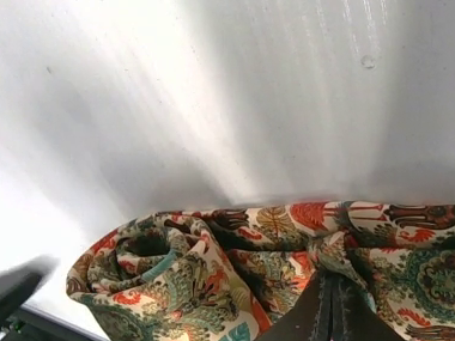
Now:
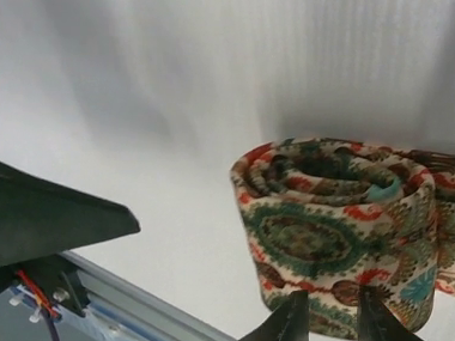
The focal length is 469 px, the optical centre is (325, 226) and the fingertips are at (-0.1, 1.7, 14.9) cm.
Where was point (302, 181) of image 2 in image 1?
[127, 263]
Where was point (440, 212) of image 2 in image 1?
[250, 265]
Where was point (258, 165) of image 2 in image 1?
[101, 254]
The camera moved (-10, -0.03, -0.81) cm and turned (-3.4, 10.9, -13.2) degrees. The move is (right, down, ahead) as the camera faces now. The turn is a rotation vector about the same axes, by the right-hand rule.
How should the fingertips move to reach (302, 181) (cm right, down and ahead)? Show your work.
Same point in image 1: (127, 263)
Lens distortion: small
With the camera's turn undone = (127, 263) rotated by (3.4, -10.9, 13.2) degrees = (12, 176)
Disparity in x = 12 - 302 = -290 px
Pixels from centre = 12 - 325 = -313 px
Depth = (focal length × move right - pixels from centre × move ahead) / disparity = (469 × (-10) - (-313) × (-0.81)) / (-290) = (-4690 - 253.53) / (-290) = -4943.53 / (-290) = 17.0 cm
Right of the camera = (x - centre x) × depth / focal length = (302 - 325) × 17.0 / 469 = -0.8 cm
Down from the camera = (y - centre y) × depth / focal length = (181 - 226) × 17.0 / 469 = -1.6 cm
From the fingertips = (right, down, depth) - fingertips = (-0.8, -1.6, 17.0) - (-0.1, 1.7, 14.9) = (-0.7, -3.3, 2.1) cm
Would closing now pinch that exact spot? no
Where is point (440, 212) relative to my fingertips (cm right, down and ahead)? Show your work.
Same point in image 1: (250, 265)
Lens distortion: small
With the camera's turn undone = (250, 265) rotated by (3.4, -10.9, 13.2) degrees = (151, 209)
Disparity in x = 151 - 440 = -289 px
Pixels from centre = 151 - 325 = -174 px
Depth = (focal length × move right - pixels from centre × move ahead) / disparity = (469 × (-10) - (-174) × (-0.81)) / (-289) = (-4690 - 140.94) / (-289) = -4830.94 / (-289) = 16.7 cm
Right of the camera = (x - centre x) × depth / focal length = (440 - 325) × 16.7 / 469 = 4.1 cm
Down from the camera = (y - centre y) × depth / focal length = (212 - 226) × 16.7 / 469 = -0.5 cm
From the fingertips = (right, down, depth) - fingertips = (4.1, -0.5, 16.7) - (-0.1, 1.7, 14.9) = (4.2, -2.2, 1.8) cm
Would closing now pinch that exact spot? no
